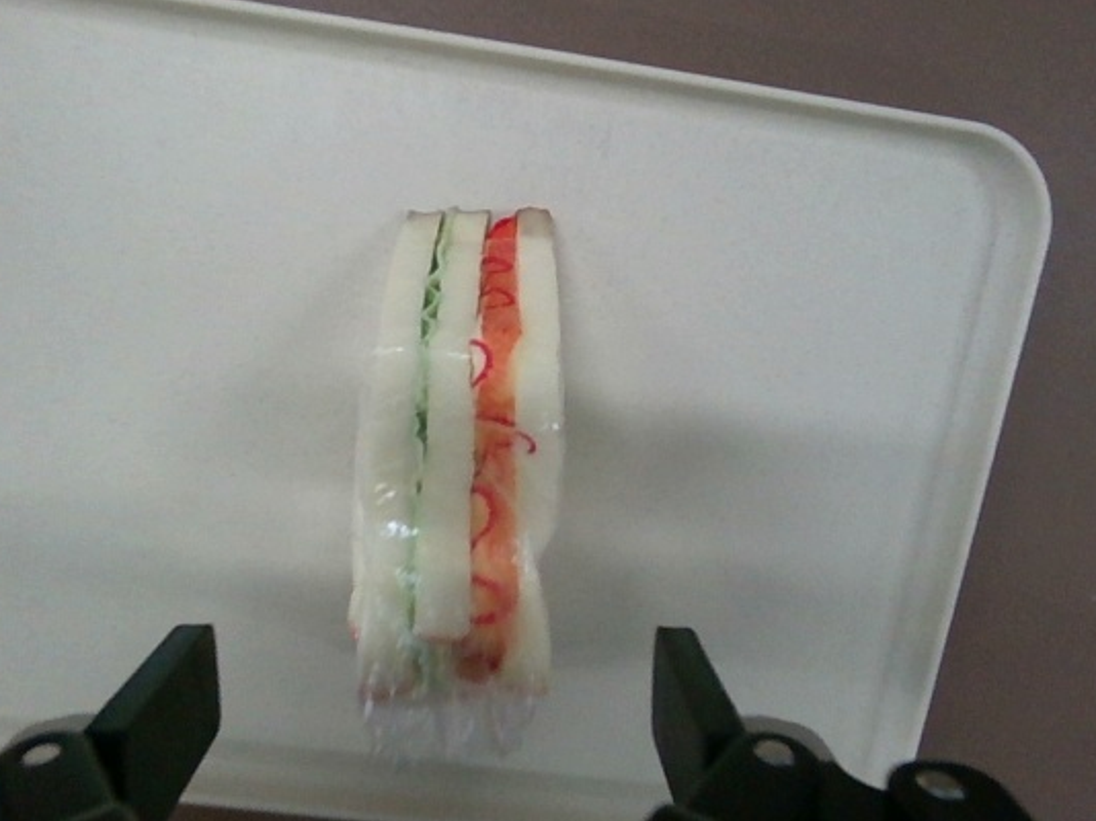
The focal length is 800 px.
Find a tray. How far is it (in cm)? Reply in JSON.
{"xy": [87, 294], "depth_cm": 25.3}
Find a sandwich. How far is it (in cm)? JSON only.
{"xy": [456, 440], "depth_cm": 18.5}
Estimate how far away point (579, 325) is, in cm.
26.1
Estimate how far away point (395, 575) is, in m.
0.184
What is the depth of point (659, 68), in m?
0.248
